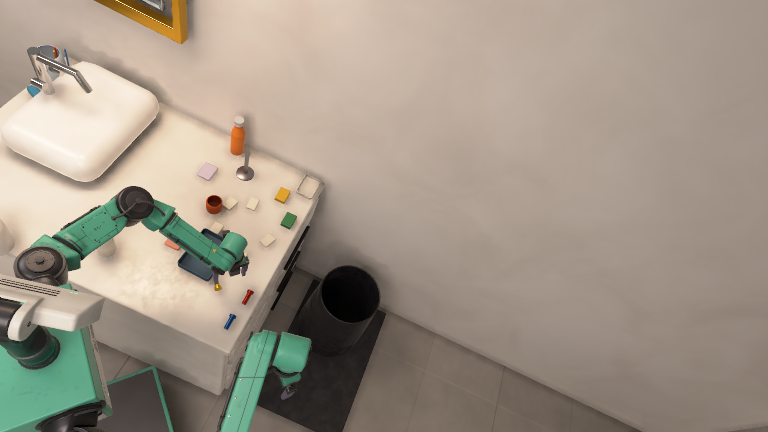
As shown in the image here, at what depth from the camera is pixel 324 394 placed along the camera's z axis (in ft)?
7.673

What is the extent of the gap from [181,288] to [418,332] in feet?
4.788

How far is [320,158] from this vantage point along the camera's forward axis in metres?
1.854

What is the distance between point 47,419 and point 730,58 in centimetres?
160.3

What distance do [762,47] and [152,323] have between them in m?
1.846

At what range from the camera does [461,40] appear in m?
1.274

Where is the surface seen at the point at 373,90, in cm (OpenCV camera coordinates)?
(-3.3, -39.7, 150.6)

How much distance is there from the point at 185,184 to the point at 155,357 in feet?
2.590

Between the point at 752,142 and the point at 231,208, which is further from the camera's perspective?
the point at 231,208

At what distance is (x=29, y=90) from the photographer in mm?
1735

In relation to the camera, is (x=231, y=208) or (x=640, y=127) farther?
(x=231, y=208)

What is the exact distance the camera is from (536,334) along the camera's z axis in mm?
2342

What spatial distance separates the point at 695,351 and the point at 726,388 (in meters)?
0.338

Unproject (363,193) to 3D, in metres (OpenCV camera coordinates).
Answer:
(-0.083, -0.091, 1.934)

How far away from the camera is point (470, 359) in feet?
8.844

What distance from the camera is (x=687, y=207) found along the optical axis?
1448 mm

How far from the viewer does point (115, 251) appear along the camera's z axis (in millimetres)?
1576

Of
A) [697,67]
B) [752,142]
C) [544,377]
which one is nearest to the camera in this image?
[697,67]

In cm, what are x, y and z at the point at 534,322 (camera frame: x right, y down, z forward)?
(71.4, 50.5, 226.1)

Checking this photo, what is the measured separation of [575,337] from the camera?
2.242 meters

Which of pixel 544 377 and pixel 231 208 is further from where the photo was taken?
pixel 544 377

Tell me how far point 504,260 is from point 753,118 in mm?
987

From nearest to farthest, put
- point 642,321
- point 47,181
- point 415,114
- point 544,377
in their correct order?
point 415,114, point 47,181, point 642,321, point 544,377
